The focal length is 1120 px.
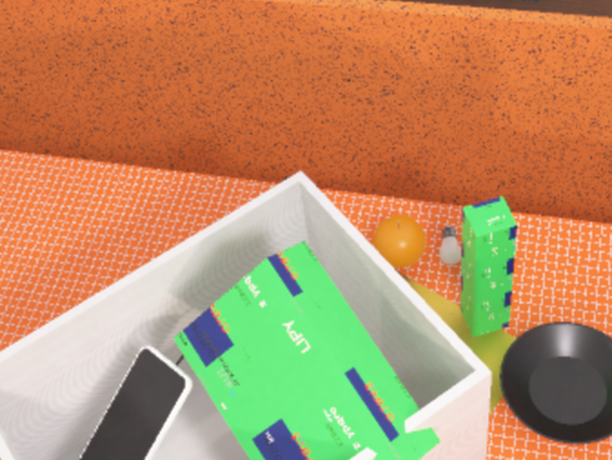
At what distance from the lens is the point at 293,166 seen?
1.796 metres

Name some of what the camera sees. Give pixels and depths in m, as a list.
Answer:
- plate (569, 382): 1.250 m

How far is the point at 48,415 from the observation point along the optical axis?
1.183 metres

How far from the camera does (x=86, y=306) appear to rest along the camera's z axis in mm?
1105

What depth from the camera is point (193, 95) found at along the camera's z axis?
5.602 ft

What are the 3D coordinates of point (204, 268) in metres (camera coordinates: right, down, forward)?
(-0.107, 0.039, 1.176)

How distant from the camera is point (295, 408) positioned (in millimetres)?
1028

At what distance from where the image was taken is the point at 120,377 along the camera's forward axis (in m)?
1.217

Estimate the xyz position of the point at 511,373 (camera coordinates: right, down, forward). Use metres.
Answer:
(0.224, 0.156, 1.248)

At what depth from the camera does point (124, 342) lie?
46.41 inches

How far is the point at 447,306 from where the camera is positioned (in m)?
1.326
